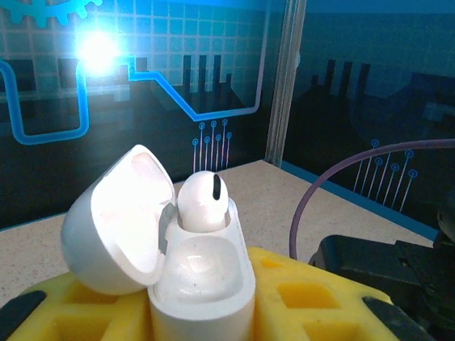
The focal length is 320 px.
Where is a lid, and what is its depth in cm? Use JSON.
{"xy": [115, 225], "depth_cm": 5.9}
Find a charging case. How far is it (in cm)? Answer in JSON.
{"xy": [126, 243], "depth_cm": 5.8}
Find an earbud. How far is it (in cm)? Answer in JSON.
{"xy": [203, 199], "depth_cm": 8.3}
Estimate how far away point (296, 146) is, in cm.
90.4
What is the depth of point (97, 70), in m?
0.597
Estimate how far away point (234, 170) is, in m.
0.845
